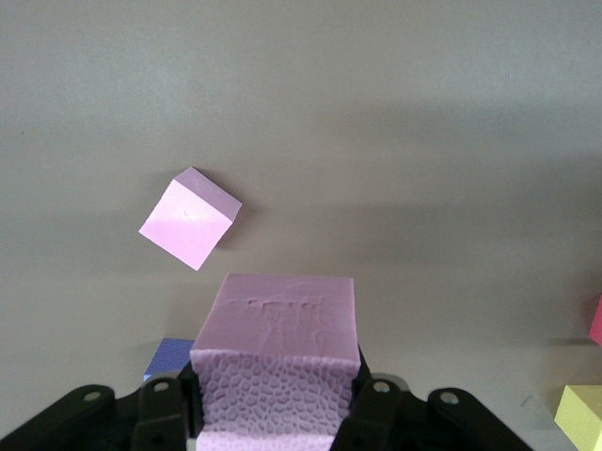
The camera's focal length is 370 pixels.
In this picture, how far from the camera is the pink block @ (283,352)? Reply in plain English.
In this image, the depth of the pink block @ (283,352) is roughly 12 centimetres.
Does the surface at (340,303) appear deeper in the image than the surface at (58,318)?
No
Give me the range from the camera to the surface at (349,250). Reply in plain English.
The surface at (349,250) lies at roughly 39 centimetres from the camera.
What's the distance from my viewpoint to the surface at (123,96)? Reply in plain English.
Along the camera's viewing axis, the surface at (123,96) is 34 centimetres out.
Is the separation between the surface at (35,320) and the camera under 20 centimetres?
No
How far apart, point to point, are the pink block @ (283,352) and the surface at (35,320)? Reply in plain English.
A string stretched from the pink block @ (283,352) to the surface at (35,320) would measure 43 centimetres.
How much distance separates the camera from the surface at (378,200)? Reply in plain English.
In this image, the depth of the surface at (378,200) is roughly 37 centimetres.
